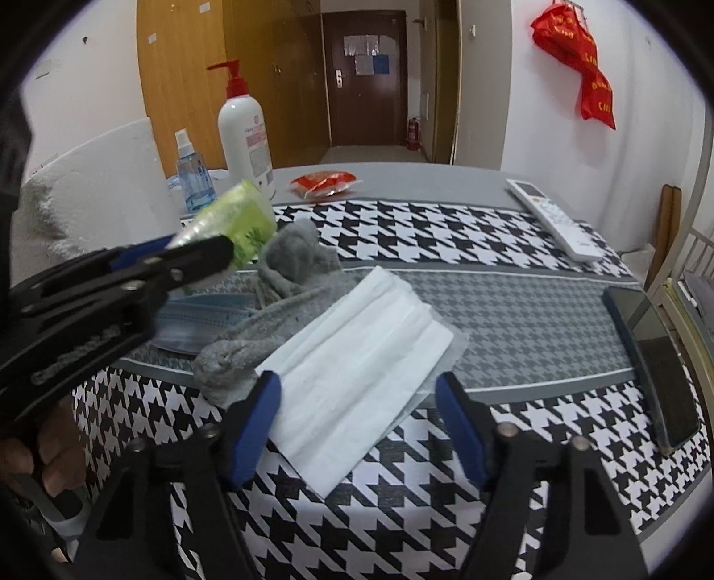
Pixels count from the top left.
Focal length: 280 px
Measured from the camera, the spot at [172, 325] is 15.1 centimeters away.
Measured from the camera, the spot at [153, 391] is 14.1 centimeters away.
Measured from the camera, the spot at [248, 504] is 9.9 centimeters away.
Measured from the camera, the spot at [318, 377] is 13.4 centimeters away.
